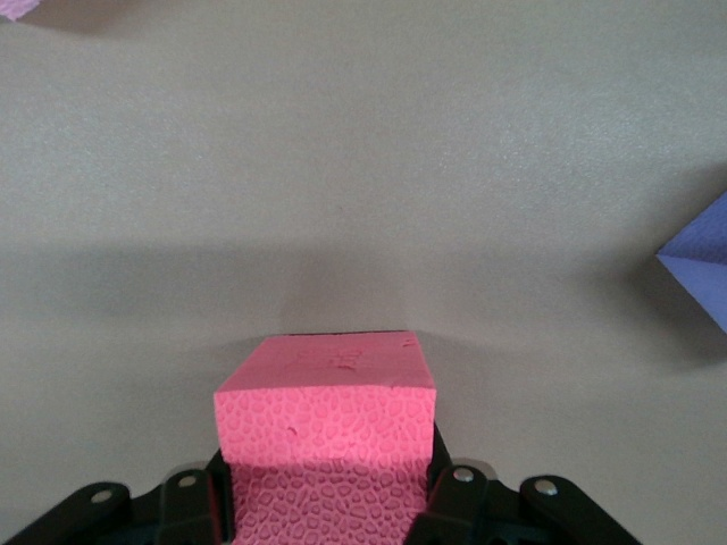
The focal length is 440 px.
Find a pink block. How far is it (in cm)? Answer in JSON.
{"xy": [326, 414], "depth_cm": 11.9}
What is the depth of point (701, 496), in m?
0.19
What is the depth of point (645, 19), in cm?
16.5
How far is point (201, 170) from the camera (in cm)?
17.6
